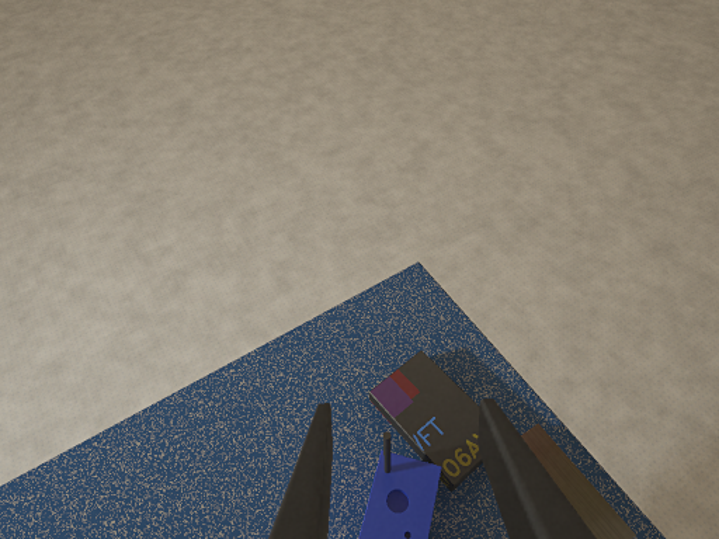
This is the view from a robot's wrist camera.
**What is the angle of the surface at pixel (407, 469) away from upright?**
Approx. 90 degrees.

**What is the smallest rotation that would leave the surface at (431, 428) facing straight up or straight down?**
Approx. 0 degrees.

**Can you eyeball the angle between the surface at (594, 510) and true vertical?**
Approx. 90 degrees.

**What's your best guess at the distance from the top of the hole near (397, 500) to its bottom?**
Approx. 0.7 cm.

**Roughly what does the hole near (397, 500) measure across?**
Approx. 1.5 cm.

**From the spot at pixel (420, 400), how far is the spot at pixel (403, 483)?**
Approx. 7.7 cm.

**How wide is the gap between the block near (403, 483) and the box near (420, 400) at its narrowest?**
Approx. 0.4 cm.

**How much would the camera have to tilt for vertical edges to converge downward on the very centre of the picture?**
Approx. 37 degrees.

